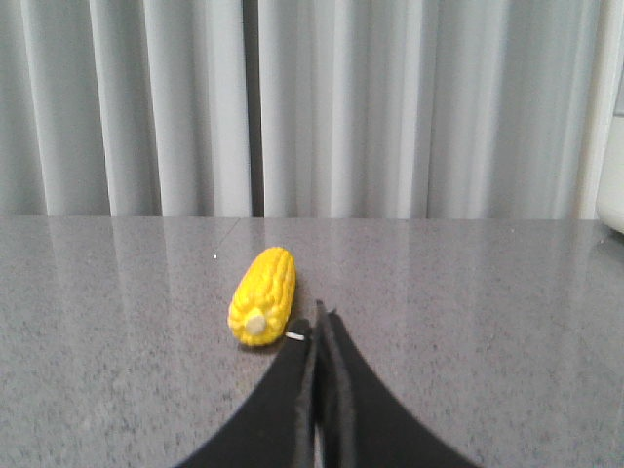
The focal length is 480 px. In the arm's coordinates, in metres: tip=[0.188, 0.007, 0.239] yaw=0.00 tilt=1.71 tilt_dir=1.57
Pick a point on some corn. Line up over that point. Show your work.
Corn: pixel (263, 296)
Where the gripper would land: below the image
Error right in the image ~ -0.045 m
Error up in the image ~ 0.238 m
Image right, in the arm's axes = (cos(yaw), sin(yaw)) = (cos(0.00), sin(0.00)) = (1.000, 0.000)
Image up, in the arm's axes = (-sin(yaw), cos(yaw)) = (0.000, 1.000)
Move = error right * image right + error up * image up = -0.045 * (1.000, 0.000) + 0.238 * (0.000, 1.000) = (-0.045, 0.238) m
New position = tip + move = (0.188, 0.007) + (-0.045, 0.238) = (0.143, 0.245) m
Length of the move = sqrt((-0.045)**2 + 0.238**2) = 0.242 m
Lined up before the move (within 0.02 m)? 0.242 >= 0.02, so no
